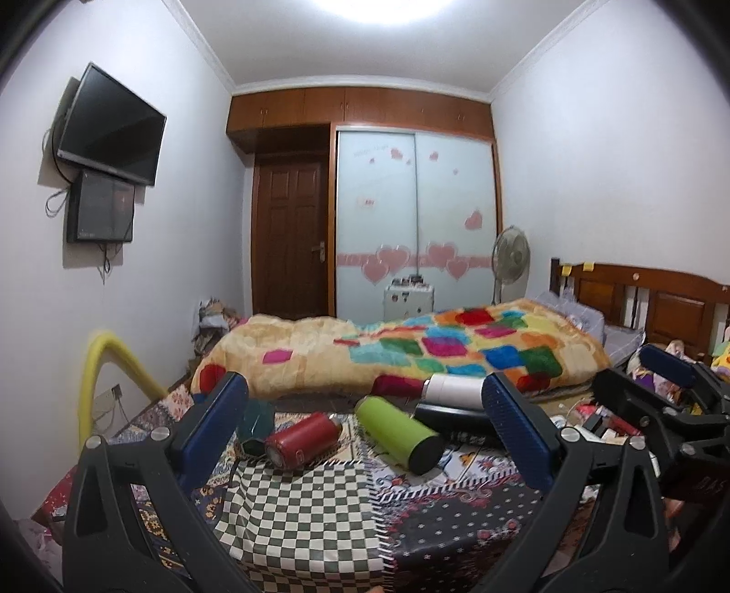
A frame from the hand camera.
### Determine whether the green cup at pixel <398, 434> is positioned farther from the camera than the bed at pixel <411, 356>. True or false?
false

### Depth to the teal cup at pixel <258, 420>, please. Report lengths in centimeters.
about 38 centimeters

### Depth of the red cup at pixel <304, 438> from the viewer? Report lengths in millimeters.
about 357 millimeters

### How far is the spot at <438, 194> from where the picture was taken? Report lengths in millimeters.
about 2309 millimeters

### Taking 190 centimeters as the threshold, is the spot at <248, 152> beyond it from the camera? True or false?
true

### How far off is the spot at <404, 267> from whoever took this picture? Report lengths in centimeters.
about 238 centimeters

